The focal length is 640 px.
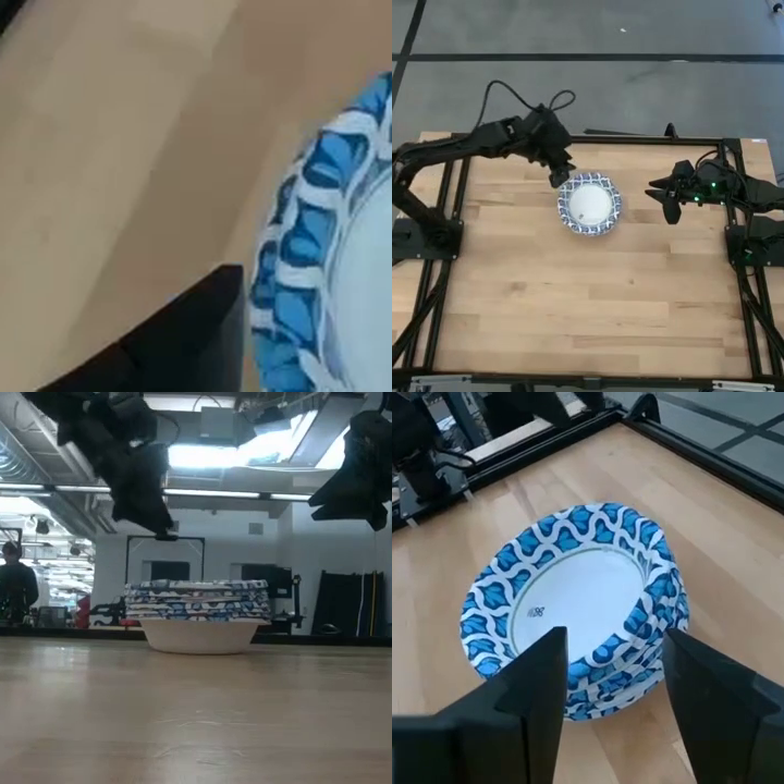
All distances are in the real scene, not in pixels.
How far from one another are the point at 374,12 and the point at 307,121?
7.8 centimetres

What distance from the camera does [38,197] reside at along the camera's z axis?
0.976 ft

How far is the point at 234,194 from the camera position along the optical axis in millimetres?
298

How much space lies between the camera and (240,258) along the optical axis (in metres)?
0.287

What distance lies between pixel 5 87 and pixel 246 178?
0.403ft

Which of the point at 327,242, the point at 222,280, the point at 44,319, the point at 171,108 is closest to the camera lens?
the point at 222,280

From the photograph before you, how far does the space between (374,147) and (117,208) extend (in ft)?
0.413

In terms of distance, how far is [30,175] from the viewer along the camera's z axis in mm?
301

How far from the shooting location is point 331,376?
0.634ft

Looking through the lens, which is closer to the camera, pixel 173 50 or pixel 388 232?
pixel 388 232

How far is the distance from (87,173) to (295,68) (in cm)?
11.5

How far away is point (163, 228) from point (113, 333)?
5.0 cm

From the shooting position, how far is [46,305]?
0.280 metres

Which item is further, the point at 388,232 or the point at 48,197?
the point at 48,197

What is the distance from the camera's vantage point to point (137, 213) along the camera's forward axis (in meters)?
0.295

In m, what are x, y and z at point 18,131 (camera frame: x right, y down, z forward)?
(-0.081, -0.030, 0.309)

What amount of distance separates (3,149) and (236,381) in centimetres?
23.6

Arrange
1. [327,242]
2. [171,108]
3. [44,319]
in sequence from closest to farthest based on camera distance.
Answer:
[327,242] < [44,319] < [171,108]

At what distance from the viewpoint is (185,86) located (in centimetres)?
31.8

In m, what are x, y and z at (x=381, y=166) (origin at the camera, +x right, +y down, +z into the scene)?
(0.067, -0.010, 0.224)

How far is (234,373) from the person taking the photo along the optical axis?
0.092 metres

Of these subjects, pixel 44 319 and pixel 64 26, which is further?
pixel 64 26

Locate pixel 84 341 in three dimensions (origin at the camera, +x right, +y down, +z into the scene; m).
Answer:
(-0.045, 0.060, 0.275)
